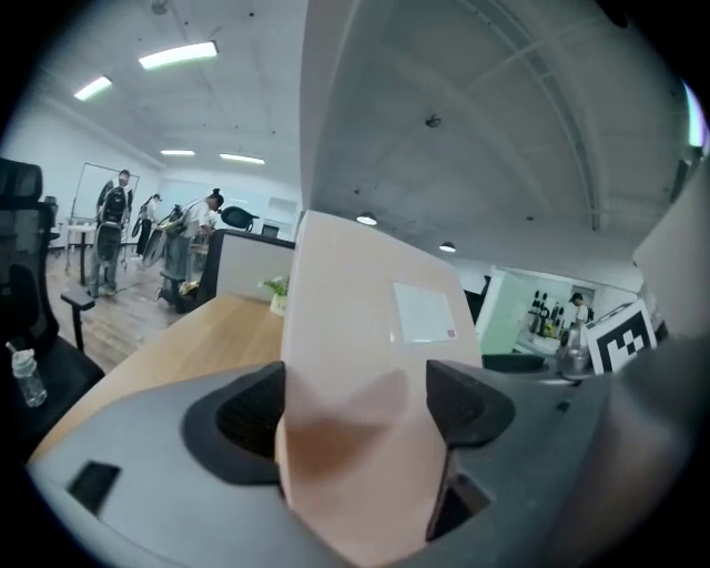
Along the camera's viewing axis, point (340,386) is 91 millimeters out.
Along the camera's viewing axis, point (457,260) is 5661 millimeters out.
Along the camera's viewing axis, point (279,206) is 4273 millimeters out.
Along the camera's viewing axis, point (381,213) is 5447 millimeters out.
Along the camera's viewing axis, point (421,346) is 113 millimeters out.
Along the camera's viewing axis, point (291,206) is 4376 millimeters out.
